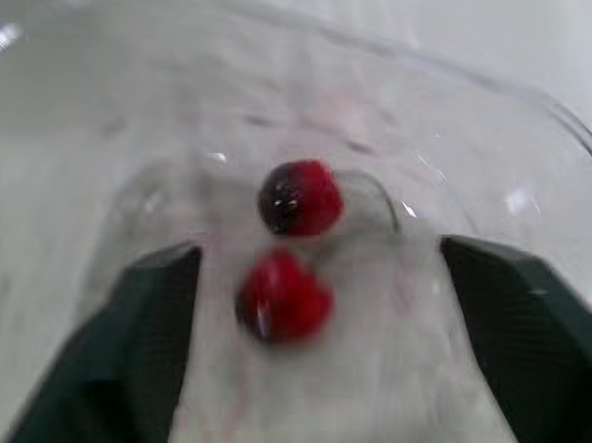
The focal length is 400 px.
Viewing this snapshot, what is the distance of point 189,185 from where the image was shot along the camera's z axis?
0.513ft

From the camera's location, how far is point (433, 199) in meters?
0.173

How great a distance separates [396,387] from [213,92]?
0.141 m

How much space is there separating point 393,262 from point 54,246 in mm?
131

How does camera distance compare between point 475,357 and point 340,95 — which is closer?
point 475,357

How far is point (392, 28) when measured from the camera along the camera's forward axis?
0.186 m

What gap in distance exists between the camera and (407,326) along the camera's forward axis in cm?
16.3

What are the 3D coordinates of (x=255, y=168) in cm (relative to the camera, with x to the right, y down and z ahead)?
(-1.7, -2.1, 16.1)

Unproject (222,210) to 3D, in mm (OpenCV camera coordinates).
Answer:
(-29, -4, 157)

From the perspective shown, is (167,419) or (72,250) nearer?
(167,419)

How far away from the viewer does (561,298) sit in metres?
0.067

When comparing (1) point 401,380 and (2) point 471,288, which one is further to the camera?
(1) point 401,380

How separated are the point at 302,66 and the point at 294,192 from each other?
6.9 centimetres

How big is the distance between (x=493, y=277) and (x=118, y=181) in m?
0.133

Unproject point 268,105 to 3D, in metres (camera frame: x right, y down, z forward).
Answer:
(-0.012, -0.049, 0.168)

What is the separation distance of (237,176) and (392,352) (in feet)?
0.308

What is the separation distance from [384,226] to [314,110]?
0.057m

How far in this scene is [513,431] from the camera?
7.5cm

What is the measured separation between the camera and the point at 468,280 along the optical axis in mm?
91

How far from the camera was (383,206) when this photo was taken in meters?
0.169

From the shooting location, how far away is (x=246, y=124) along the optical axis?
16.5 centimetres
